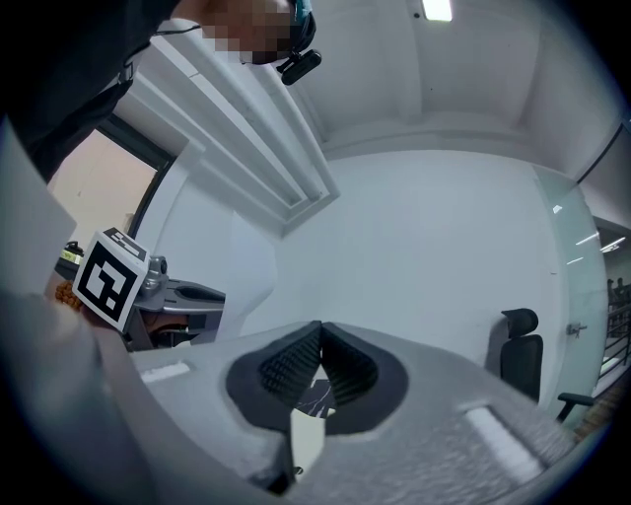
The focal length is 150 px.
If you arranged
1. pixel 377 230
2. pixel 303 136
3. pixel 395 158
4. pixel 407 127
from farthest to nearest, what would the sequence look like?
pixel 407 127, pixel 395 158, pixel 377 230, pixel 303 136

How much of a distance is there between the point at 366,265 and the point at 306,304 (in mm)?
539

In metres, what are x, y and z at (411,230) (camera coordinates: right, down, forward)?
(0.658, -0.138, 0.946)

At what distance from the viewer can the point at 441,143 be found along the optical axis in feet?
3.739

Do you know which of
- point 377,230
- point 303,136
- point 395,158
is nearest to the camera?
point 303,136

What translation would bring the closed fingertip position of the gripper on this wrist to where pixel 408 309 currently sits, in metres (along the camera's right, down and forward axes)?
(0.568, 0.315, 0.699)

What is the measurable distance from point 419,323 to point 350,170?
1407mm

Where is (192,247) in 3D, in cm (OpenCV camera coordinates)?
(-74.4, -1.7, 73.2)

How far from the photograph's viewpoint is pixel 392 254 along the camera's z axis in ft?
3.134

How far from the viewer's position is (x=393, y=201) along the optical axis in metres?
1.067

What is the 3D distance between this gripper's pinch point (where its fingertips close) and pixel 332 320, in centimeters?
98.9

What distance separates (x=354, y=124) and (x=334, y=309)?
233.1cm

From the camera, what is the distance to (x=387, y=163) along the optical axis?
47.18 inches

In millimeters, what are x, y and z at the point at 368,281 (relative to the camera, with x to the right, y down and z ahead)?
(340, 215, 971)

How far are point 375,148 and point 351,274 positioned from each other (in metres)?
1.382

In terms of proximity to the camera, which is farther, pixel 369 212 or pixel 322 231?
pixel 322 231

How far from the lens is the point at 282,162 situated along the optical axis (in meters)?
1.017

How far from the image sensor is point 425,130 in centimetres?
126.2

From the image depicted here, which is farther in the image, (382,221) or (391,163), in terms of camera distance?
(391,163)

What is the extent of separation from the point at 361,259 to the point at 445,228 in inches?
25.22

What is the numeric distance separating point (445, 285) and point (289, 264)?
1.183 m

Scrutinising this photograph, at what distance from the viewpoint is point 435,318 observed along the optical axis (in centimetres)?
71.8

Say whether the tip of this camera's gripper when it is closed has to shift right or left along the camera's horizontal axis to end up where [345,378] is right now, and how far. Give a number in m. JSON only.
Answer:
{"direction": "right", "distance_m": 0.024}

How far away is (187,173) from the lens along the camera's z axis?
64.8 cm

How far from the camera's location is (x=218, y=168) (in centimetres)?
84.9

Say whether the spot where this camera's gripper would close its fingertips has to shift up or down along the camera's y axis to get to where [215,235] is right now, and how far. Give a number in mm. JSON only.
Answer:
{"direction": "up", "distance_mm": 150}

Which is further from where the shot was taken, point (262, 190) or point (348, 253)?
point (262, 190)
